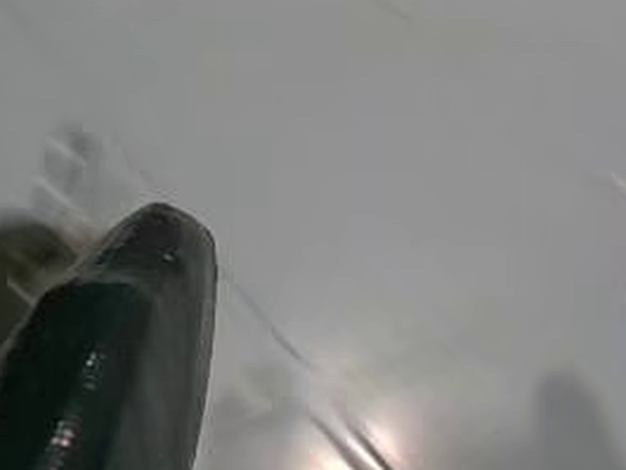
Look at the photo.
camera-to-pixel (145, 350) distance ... 72 millimeters
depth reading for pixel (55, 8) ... 284 millimeters
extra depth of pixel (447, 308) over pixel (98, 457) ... 146 millimeters
